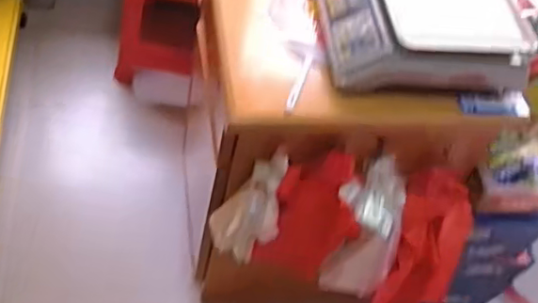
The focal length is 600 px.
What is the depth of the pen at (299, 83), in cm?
100.2
